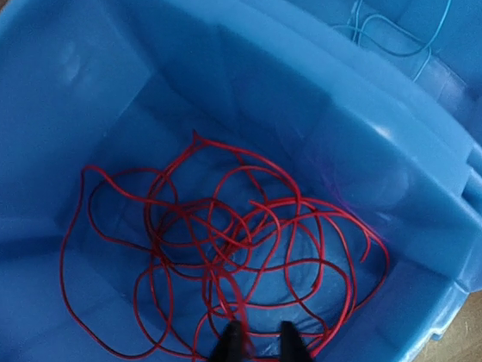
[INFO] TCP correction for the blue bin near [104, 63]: left: 0.086 m, up: 0.091 m
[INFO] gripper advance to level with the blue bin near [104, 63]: 0.086 m
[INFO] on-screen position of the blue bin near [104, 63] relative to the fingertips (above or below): above
